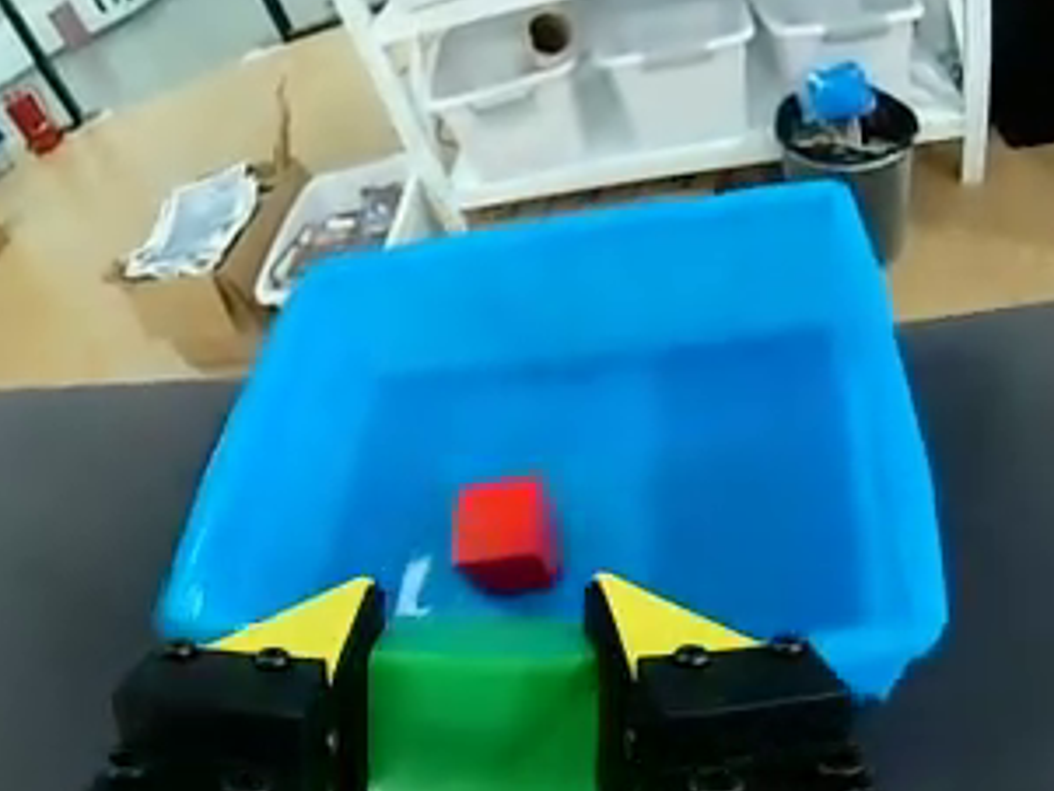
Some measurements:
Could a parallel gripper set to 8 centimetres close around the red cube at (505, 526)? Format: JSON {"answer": true}
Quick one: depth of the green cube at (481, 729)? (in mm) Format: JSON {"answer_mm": 90}
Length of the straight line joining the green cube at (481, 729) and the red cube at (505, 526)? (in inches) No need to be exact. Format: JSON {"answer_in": 6}
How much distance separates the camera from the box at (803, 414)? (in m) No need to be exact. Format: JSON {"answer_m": 0.26}
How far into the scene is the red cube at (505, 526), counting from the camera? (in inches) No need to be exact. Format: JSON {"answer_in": 9}
